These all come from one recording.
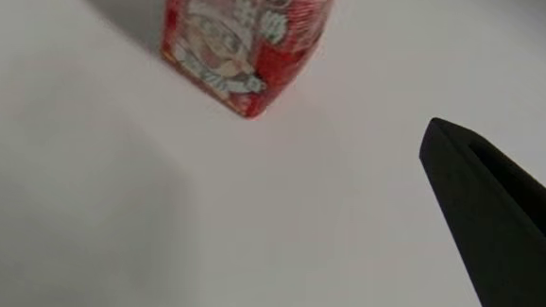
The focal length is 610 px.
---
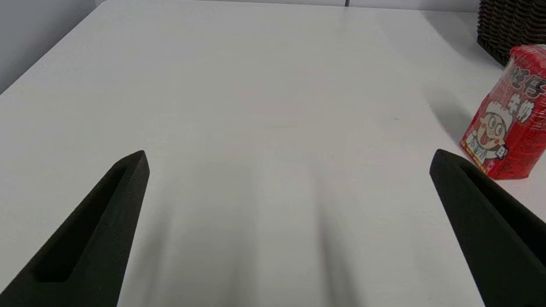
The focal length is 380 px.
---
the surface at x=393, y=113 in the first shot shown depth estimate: 257 millimetres
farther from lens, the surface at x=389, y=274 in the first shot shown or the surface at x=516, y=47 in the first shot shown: the surface at x=516, y=47 in the first shot shown
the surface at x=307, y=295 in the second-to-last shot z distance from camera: 222 millimetres
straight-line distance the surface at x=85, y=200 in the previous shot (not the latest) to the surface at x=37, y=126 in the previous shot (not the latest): 37 millimetres
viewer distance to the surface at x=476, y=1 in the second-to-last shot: 286 millimetres
